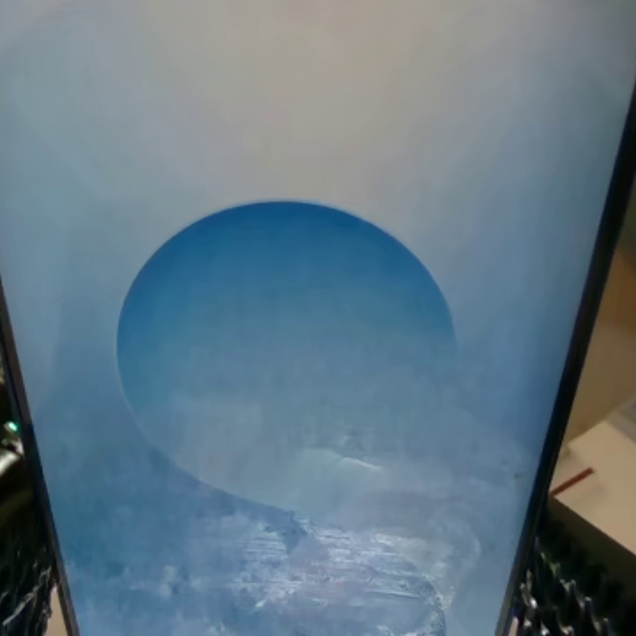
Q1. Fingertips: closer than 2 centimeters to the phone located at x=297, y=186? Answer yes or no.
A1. no

